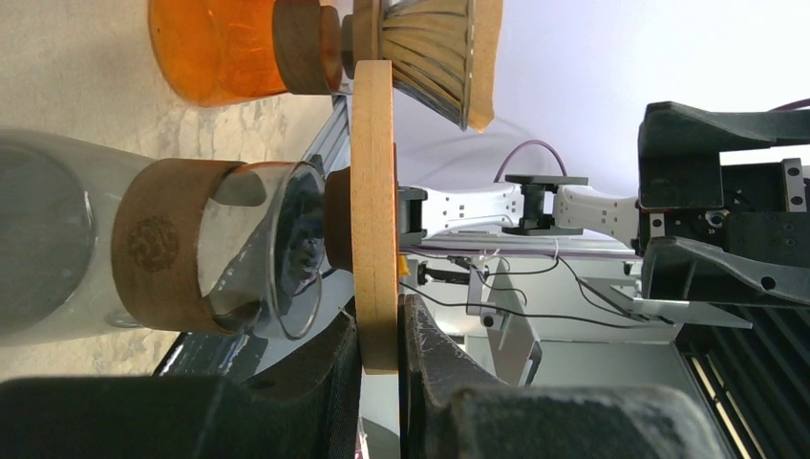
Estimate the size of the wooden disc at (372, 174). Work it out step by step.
Physical size ≈ 9.4 cm
Edge pixels: (371, 61), (376, 373)
Apparent size = sqrt((376 - 371)^2 + (373 - 61)^2) = 312 px
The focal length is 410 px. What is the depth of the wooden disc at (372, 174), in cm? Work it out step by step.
Depth = focal length * physical size / apparent size = 410 * 9.4 / 312 = 12.4 cm
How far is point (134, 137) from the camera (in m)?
0.243
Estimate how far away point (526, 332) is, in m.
0.757
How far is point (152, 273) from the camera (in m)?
0.135
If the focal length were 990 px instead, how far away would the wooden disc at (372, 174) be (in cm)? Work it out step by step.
Depth = focal length * physical size / apparent size = 990 * 9.4 / 312 = 29.8 cm
